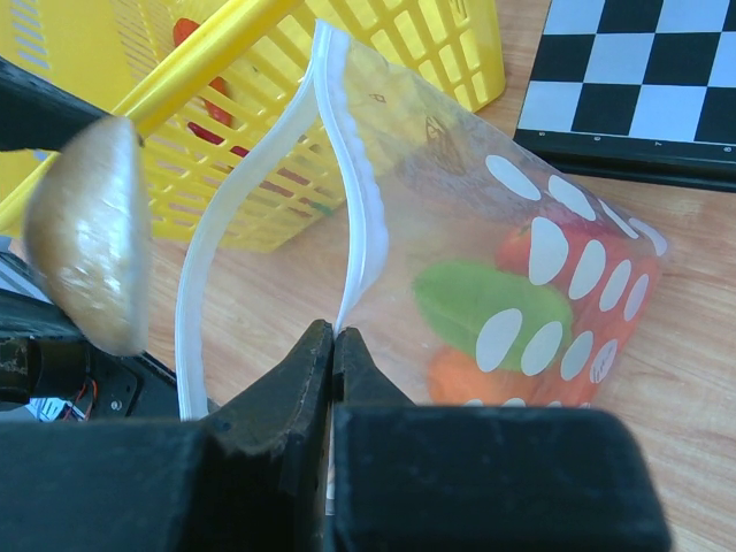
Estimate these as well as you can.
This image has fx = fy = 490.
At what distance from the camera does the spot at pixel (173, 255) appear?
Answer:
53 cm
Is the spot at pixel (89, 508) less than 4 cm out from the lens? Return a boolean.
Answer:
true
Is the spot at pixel (694, 413) nearer the camera than the spot at pixel (388, 365) is? Return a boolean.
Answer:
false
How far from the camera would you say the spot at pixel (208, 179) is?
Answer:
32 cm
